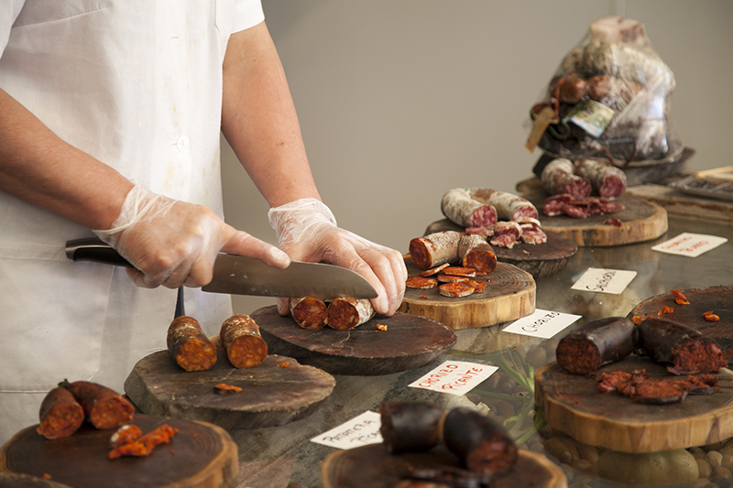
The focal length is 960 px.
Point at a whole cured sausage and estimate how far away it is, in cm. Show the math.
Location: (596, 345)
Endpoints: (557, 362), (635, 329)
Apparent size = √((635 − 557)² + (362 − 329)²) = 85 px
Actual size ≈ 7.8 cm
Depth = focal length × actual size ÷ apparent size = 960 × 7.8 ÷ 85 = 88.1 cm
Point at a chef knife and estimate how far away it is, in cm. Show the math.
Location: (250, 274)
Endpoints: (66, 252), (374, 290)
Apparent size = √((374 − 66)² + (290 − 252)²) = 310 px
Actual size ≈ 33.0 cm
Depth = focal length × actual size ÷ apparent size = 960 × 33.0 ÷ 310 = 102.2 cm
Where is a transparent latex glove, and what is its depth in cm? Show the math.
Location: (178, 241)
Endpoints: (95, 232), (289, 259)
Apparent size = √((289 − 95)² + (259 − 232)²) = 196 px
Actual size ≈ 20.3 cm
Depth = focal length × actual size ÷ apparent size = 960 × 20.3 ÷ 196 = 99.4 cm
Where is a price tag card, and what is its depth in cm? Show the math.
Location: (454, 377)
Endpoints: (408, 384), (497, 368)
Apparent size = √((497 − 408)² + (384 − 368)²) = 90 px
Actual size ≈ 8.9 cm
Depth = focal length × actual size ÷ apparent size = 960 × 8.9 ÷ 90 = 94.9 cm
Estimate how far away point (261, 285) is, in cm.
102.1
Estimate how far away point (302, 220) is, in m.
1.182
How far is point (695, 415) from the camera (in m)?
0.806
